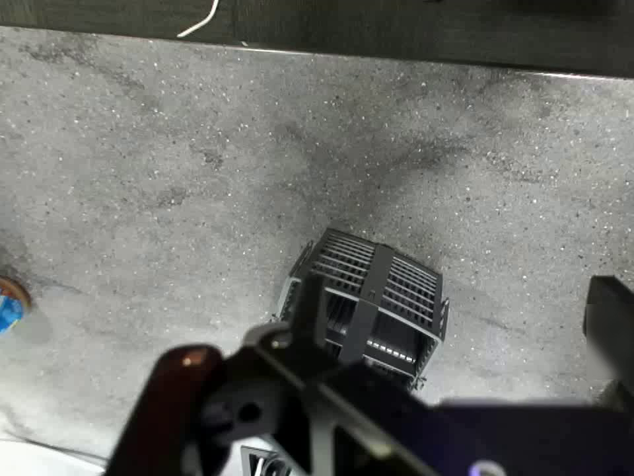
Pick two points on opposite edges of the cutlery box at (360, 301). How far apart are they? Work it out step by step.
Physical size ≈ 15.4 cm
Opposite edges: (293, 267), (442, 342)
Size in pixels = √((442 - 293)² + (342 - 267)²) = 167 px
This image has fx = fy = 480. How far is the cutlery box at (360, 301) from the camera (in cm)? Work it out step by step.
Depth = focal length × physical size / size in pixels = 480 × 15.4 / 167 = 44.3 cm
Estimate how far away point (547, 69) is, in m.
0.437
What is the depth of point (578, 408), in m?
0.096
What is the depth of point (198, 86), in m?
0.494
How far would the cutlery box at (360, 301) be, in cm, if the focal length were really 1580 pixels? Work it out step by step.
Depth = focal length × physical size / size in pixels = 1580 × 15.4 / 167 = 145.7 cm
